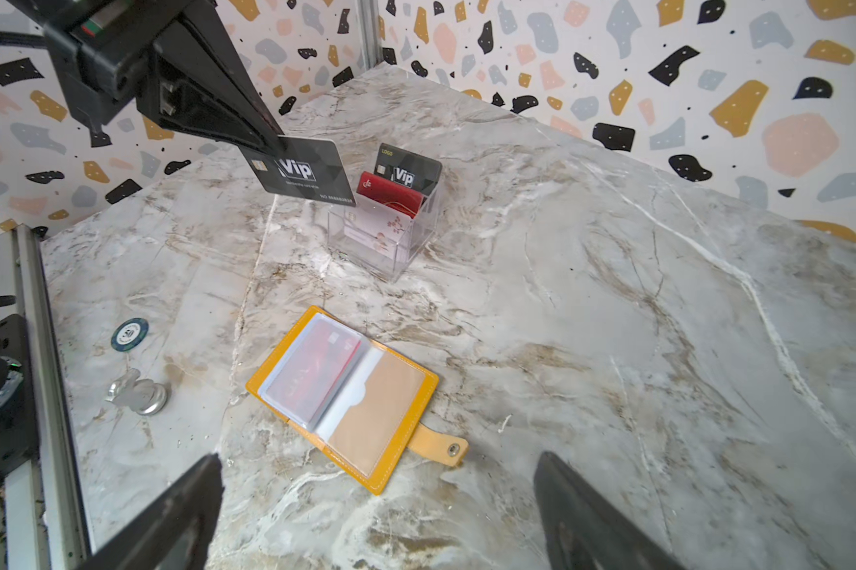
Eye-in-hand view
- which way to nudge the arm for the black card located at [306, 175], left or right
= left
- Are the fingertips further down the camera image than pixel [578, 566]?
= no
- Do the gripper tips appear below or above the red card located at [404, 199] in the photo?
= below
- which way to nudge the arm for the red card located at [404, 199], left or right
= right
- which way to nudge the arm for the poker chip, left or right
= left
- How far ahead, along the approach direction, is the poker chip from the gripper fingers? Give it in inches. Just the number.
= 10.2
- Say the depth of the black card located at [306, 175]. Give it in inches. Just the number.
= 9.3
